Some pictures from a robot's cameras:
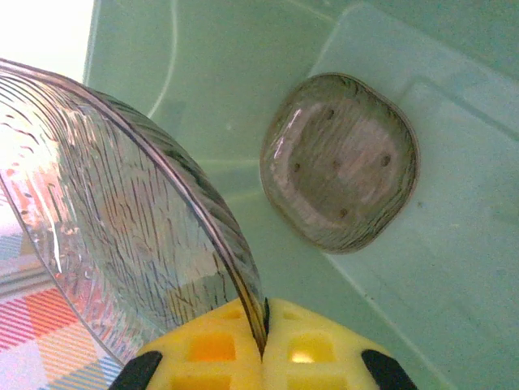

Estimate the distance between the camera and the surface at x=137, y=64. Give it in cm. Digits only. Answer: 20
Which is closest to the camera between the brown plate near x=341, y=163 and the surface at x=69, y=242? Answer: surface at x=69, y=242
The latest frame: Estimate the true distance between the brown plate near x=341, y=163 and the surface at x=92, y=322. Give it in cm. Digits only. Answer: 23
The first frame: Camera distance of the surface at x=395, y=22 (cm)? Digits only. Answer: 24
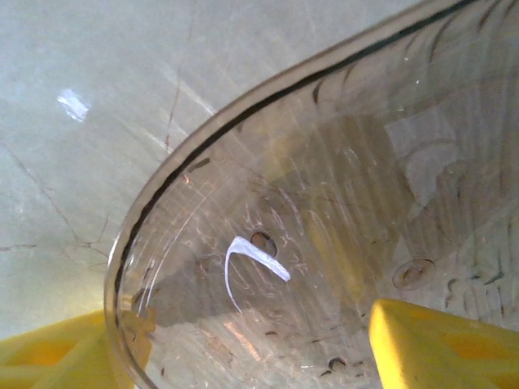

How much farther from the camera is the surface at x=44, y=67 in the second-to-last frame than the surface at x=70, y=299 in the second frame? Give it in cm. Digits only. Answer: 24
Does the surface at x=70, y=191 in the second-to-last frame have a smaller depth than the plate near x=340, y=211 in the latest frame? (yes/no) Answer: no
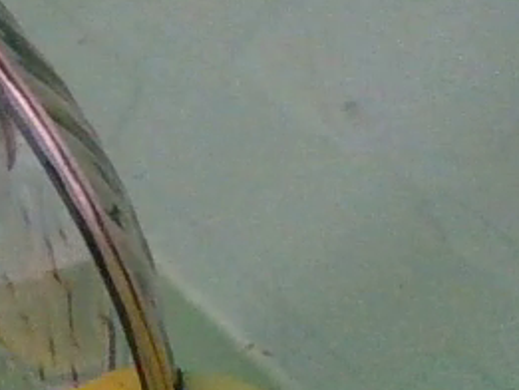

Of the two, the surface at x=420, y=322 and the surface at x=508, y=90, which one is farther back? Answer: surface at x=420, y=322
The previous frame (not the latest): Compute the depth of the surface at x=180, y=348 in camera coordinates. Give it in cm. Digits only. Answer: 10
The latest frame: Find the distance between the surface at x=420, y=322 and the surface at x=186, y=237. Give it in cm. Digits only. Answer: 8
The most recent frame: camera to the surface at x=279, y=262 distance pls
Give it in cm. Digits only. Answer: 27
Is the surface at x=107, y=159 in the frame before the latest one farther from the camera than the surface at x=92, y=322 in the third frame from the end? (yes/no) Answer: no
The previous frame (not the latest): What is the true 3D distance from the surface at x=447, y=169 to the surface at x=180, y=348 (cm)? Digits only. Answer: 9
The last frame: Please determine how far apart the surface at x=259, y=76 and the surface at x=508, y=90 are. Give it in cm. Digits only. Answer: 7
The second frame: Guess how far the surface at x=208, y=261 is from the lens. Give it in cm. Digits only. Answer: 8
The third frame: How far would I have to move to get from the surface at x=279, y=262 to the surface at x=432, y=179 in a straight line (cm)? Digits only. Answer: 6
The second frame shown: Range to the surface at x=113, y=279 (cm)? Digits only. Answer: 8
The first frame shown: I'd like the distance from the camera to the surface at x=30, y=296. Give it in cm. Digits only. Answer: 64
